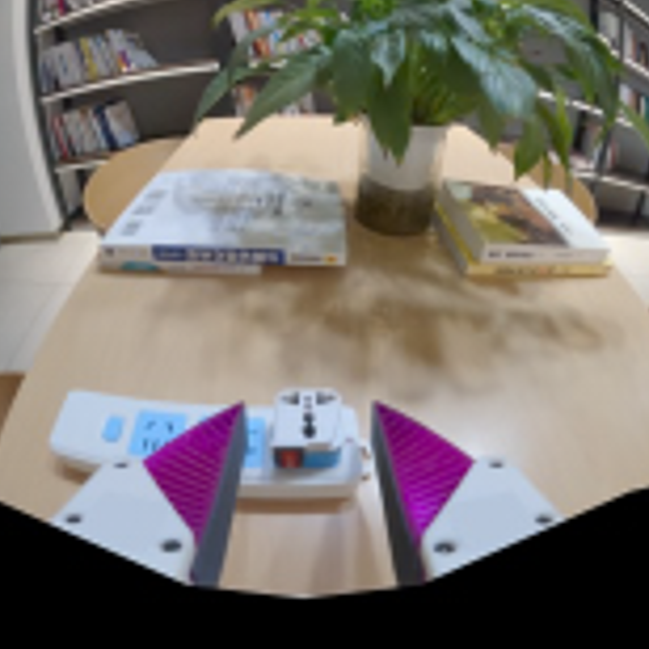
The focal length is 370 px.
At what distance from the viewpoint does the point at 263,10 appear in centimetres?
120.4

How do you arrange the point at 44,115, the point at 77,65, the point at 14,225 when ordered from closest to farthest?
1. the point at 77,65
2. the point at 44,115
3. the point at 14,225

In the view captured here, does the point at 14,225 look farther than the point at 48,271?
Yes

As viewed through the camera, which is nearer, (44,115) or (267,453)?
(267,453)

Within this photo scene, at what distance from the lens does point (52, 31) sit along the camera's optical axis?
1066 millimetres

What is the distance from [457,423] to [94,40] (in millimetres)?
2060

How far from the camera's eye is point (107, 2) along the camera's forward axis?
91.6cm

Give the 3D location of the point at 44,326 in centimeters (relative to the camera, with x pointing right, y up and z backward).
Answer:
(-121.3, -6.5, -127.0)

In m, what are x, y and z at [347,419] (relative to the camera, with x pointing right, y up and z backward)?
(0.014, -0.059, -0.221)

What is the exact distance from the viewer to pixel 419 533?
8.1 cm

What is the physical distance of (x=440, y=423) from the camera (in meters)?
0.25

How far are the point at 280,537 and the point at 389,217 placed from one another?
1.100ft

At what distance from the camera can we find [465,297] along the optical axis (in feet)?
1.12

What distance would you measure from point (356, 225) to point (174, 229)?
0.21m

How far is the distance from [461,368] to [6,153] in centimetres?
232.6

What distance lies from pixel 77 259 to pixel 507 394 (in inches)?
78.51

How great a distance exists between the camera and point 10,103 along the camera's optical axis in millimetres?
1085

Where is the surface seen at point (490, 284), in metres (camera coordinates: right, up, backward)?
(0.173, 0.036, -0.355)

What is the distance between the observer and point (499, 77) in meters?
0.18

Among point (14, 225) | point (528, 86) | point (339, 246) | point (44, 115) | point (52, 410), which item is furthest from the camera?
point (14, 225)

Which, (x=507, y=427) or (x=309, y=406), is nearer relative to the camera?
(x=309, y=406)

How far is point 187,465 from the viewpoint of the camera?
0.11 meters

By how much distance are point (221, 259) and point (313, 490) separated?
23.6 centimetres
